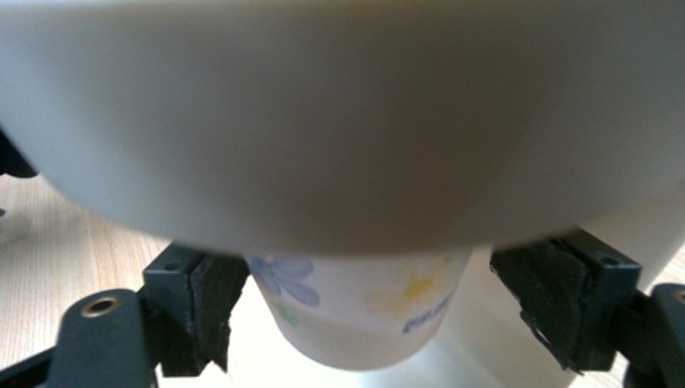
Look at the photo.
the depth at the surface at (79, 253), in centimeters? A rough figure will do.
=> 27
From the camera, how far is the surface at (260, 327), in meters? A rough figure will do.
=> 0.21
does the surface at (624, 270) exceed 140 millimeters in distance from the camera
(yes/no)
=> No
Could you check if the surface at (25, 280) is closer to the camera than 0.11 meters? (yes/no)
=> No
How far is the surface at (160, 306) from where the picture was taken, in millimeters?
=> 66
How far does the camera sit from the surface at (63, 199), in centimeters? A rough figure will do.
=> 32
